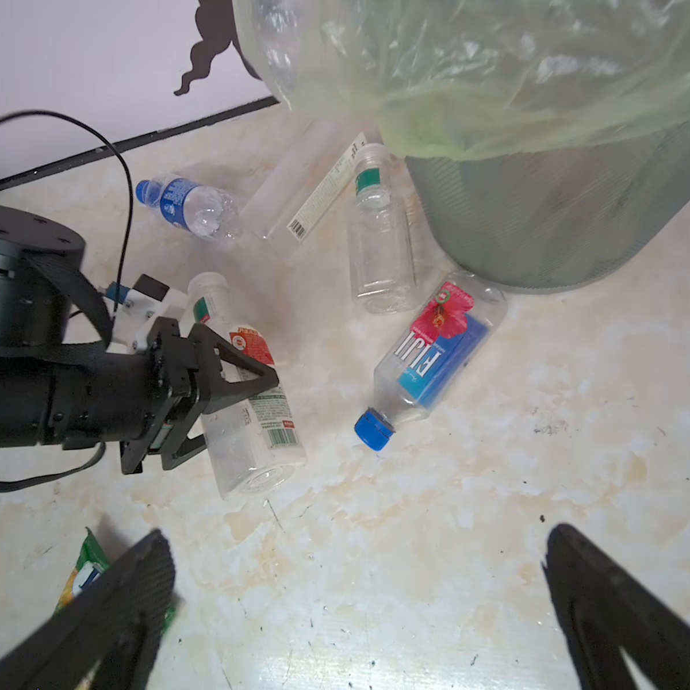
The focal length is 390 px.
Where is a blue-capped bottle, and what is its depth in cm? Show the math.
Location: (195, 207)
Endpoints: (181, 228), (196, 183)
Span in the image = sqrt((196 - 181)^2 + (228 - 183)^2) = 47 px
Real span ≈ 5.2 cm
Depth = focal length * real span / span in the image = 390 * 5.2 / 47 = 43.1 cm
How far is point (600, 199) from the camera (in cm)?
20.7
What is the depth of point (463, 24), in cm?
10.6
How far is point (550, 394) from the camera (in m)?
0.329
